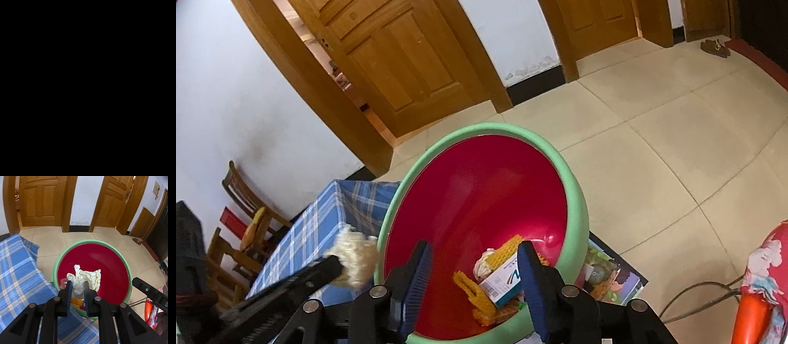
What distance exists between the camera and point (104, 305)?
6.5 centimetres

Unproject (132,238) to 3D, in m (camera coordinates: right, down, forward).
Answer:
(1.219, -0.532, 1.772)

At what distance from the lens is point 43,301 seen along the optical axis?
126 millimetres

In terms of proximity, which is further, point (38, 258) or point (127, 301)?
point (38, 258)

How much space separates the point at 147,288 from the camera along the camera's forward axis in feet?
0.343

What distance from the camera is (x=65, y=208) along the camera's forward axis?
93.7 centimetres

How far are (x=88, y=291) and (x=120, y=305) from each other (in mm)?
42

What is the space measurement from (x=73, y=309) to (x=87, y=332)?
5.3 cm

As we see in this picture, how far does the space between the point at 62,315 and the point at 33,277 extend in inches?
5.04

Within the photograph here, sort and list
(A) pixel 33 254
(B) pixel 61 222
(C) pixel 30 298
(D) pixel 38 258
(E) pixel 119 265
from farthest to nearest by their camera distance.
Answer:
(B) pixel 61 222 > (D) pixel 38 258 > (A) pixel 33 254 > (E) pixel 119 265 > (C) pixel 30 298

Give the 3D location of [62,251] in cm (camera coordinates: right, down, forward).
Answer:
(-26.3, -10.3, 97.5)

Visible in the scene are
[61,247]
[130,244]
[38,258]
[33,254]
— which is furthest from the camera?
[130,244]

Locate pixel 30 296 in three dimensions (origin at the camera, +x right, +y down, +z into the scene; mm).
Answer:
(-103, 71, 123)

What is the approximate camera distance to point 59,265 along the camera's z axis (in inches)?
8.98

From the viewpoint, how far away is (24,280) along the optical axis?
0.140m

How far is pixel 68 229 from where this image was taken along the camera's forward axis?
1.213 m

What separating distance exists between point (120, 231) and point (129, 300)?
154.4 centimetres

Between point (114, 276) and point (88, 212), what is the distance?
111.6 cm

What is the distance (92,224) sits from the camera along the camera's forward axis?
129.3 cm

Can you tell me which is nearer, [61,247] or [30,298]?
[30,298]

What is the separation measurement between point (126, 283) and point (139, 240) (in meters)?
1.908

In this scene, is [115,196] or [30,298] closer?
[30,298]

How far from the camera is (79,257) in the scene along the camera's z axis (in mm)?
311
